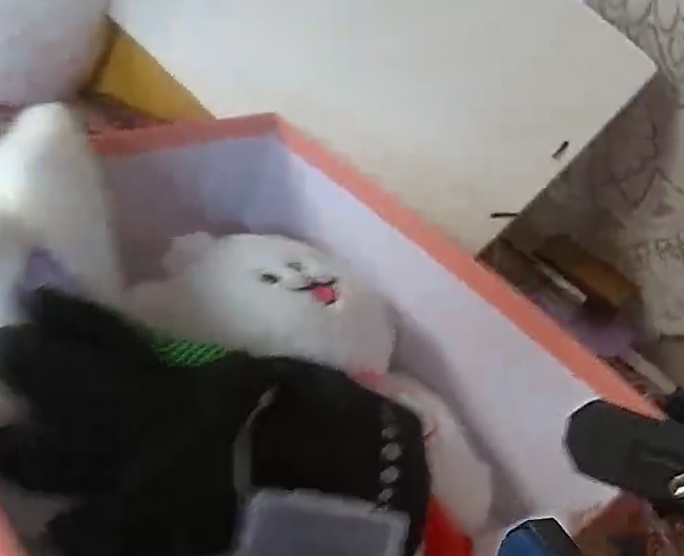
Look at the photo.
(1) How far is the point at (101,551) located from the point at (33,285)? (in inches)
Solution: 4.5 in
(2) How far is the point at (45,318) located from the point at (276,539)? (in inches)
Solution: 5.3 in
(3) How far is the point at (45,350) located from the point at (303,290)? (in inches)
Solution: 7.1 in
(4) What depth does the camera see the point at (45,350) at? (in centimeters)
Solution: 24.0 cm
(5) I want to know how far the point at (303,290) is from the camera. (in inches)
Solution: 15.5 in
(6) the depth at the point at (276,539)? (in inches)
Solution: 10.4 in
